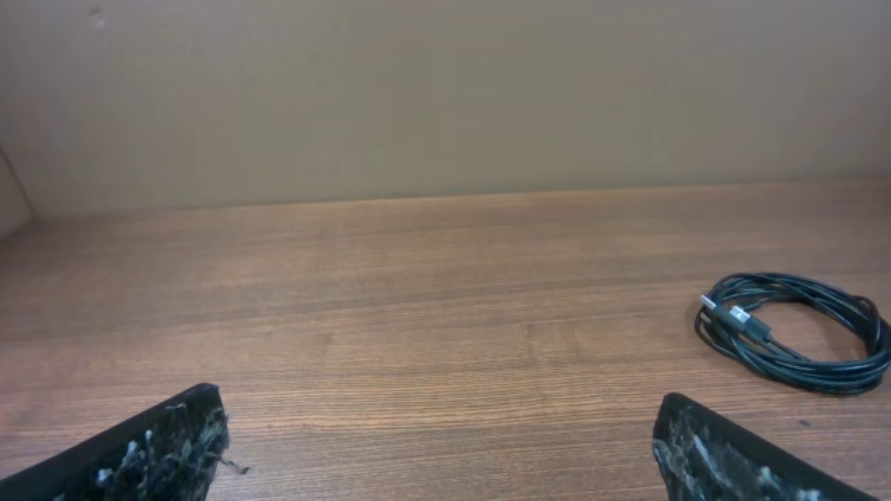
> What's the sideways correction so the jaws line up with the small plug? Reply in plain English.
8.6 in to the right to line up with the small plug.
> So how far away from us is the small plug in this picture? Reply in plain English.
Roughly 13.3 in from the viewpoint.
